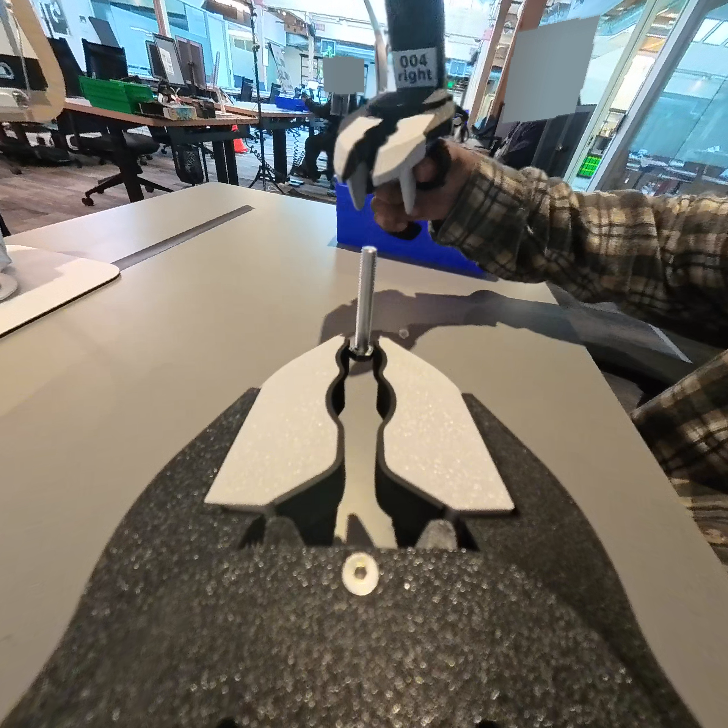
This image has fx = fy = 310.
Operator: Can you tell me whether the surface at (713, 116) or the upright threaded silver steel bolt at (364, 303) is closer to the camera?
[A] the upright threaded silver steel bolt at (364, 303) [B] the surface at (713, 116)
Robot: A
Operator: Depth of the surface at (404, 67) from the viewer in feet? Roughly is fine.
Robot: 1 foot
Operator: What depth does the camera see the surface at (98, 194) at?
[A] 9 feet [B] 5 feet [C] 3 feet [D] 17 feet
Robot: A
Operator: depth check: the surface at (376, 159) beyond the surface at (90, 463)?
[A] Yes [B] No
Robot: A
